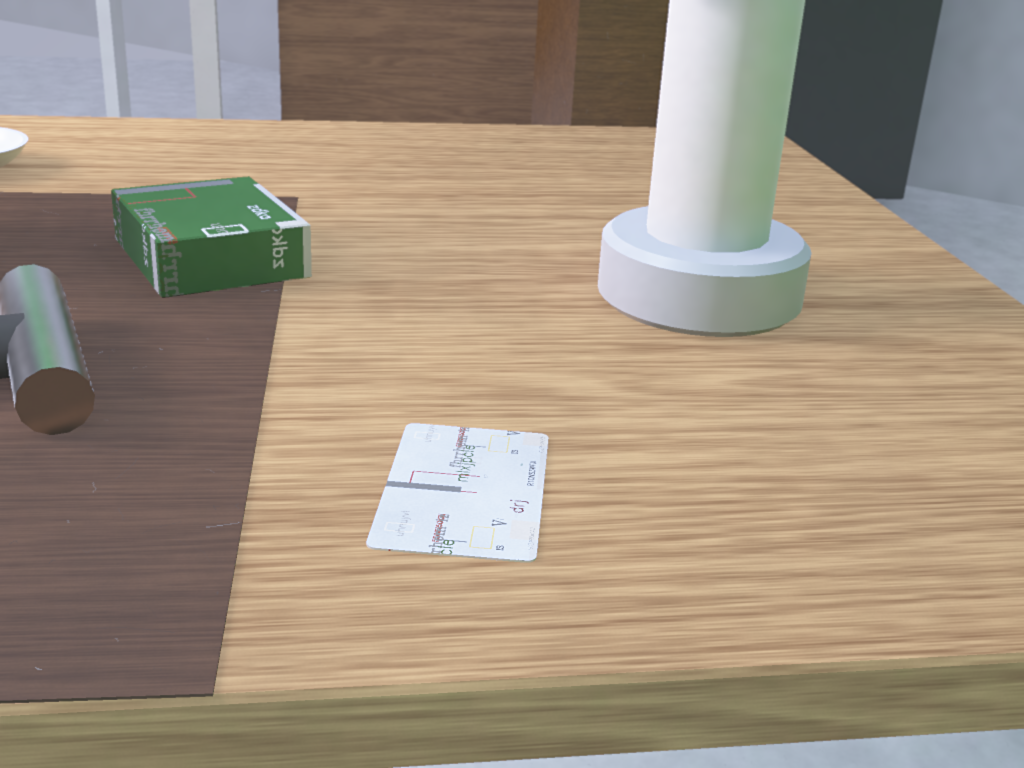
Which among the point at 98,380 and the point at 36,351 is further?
the point at 98,380

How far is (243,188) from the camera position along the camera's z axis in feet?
2.02

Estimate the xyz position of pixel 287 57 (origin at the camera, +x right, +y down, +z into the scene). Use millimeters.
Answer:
(-705, -1025, 3702)

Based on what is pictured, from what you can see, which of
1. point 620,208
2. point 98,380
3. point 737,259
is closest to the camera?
point 98,380

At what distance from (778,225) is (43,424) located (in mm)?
355

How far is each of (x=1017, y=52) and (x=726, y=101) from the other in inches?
127.50

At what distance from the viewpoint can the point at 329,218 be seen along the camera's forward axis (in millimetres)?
673

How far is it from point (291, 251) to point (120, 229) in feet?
0.33

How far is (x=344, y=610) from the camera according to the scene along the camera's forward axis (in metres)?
0.34

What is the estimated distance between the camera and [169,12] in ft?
16.16

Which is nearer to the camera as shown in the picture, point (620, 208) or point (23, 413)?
point (23, 413)

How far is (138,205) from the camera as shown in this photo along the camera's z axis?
582mm

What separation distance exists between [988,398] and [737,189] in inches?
5.55

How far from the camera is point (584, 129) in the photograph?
90.4 centimetres

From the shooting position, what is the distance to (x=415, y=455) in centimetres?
42.6

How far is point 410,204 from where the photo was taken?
2.313 feet

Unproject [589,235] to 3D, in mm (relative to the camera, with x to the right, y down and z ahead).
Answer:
(44, -84, 669)
